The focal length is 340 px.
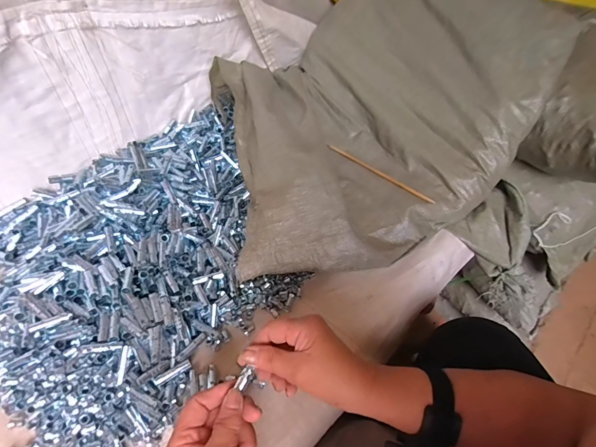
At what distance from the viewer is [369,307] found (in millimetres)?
481

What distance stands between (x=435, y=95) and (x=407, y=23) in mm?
155

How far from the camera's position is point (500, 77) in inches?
20.36

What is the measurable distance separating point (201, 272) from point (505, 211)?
1.856ft

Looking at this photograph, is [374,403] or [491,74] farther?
[491,74]

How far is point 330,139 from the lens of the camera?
656mm

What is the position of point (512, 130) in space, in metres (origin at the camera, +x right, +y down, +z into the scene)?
(0.354, -0.153, 0.537)

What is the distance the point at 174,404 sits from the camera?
399mm

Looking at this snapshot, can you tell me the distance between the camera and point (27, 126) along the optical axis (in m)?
0.500

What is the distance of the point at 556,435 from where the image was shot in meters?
0.288

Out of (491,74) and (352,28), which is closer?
(491,74)

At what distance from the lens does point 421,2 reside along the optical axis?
0.629m

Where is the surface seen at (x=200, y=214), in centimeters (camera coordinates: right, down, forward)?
(-15.7, -1.4, 56.7)

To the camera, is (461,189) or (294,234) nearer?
(294,234)

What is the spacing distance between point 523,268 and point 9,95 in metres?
1.000

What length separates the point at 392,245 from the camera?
1.728ft

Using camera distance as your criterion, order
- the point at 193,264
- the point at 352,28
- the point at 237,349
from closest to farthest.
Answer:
the point at 237,349
the point at 193,264
the point at 352,28

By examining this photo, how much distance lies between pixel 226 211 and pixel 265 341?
0.956ft

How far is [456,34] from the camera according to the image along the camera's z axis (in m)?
0.578

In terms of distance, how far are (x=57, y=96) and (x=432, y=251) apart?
605 millimetres

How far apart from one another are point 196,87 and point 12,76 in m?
0.268

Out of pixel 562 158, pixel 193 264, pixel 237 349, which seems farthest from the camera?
pixel 562 158

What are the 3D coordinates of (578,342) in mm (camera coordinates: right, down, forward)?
(989, 419, 1127)
